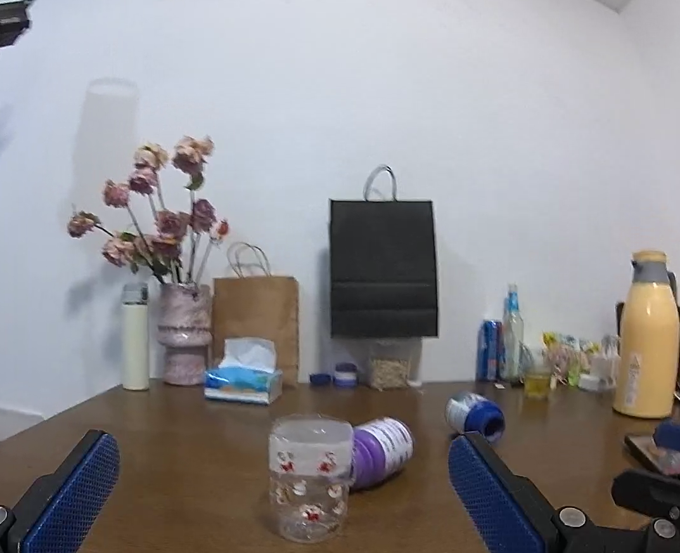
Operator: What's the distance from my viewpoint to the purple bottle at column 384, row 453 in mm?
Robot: 358
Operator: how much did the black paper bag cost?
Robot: can't tell from the photo
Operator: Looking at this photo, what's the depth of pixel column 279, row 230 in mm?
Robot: 999
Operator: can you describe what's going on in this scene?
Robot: a gripper is facing a brown tabletop with a clear container and a couple of bottles lying on their sides. along the white wall at the back there's a vase of pinkish flowers, paper bags, a pack of tissues and assorted bottles. a big yellowish jug stands off to the right.
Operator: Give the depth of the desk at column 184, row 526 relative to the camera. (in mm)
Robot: 257
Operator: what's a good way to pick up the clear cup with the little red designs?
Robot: grip it gently around its sides so the thin-looking walls don't get squashed.
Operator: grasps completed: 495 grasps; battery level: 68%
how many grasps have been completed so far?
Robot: 495 grasps
